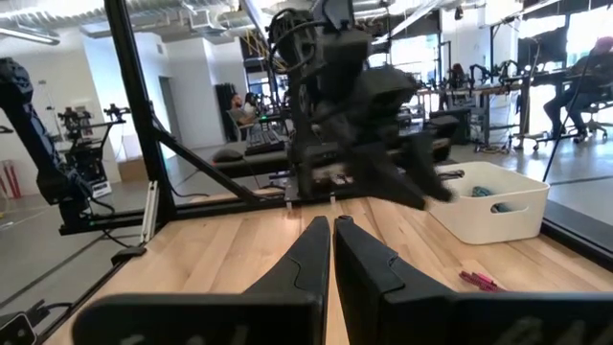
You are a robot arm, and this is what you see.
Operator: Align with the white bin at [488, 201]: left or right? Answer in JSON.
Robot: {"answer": "right"}
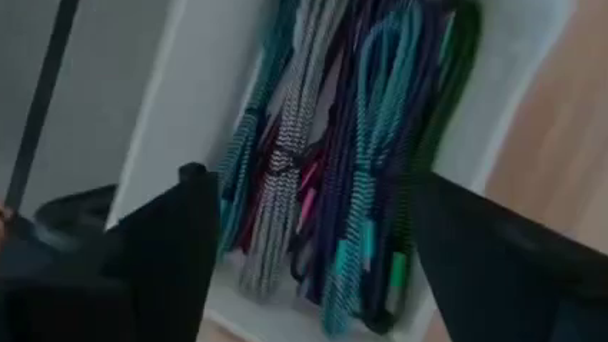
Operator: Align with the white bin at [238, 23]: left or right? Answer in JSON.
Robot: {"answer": "left"}
